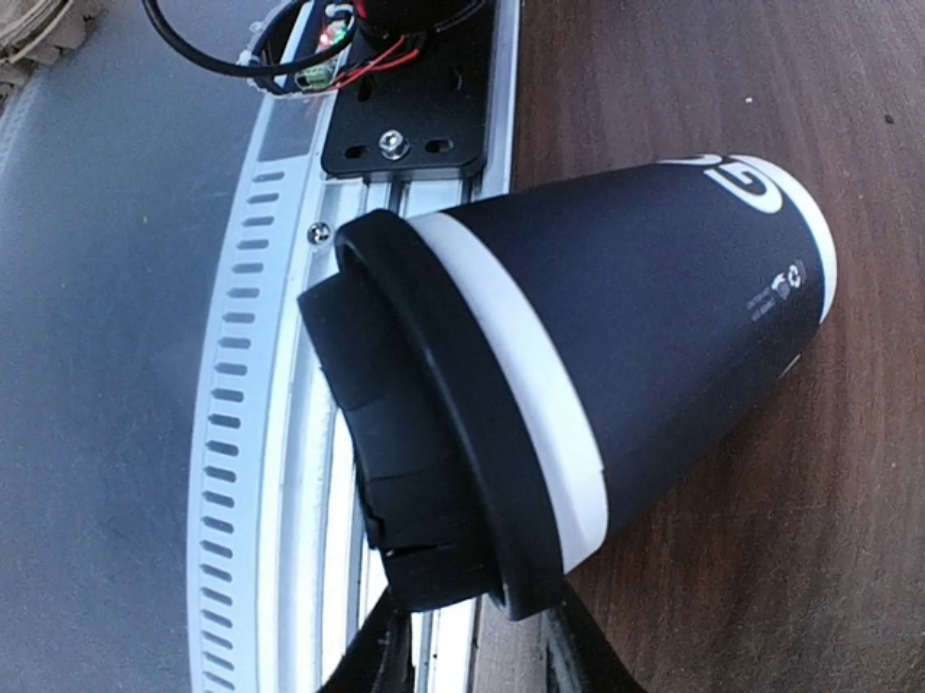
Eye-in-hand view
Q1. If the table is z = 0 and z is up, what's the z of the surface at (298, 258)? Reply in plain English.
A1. It's 0 mm up.

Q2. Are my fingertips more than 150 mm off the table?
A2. No

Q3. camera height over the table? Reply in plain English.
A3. It's 167 mm up.

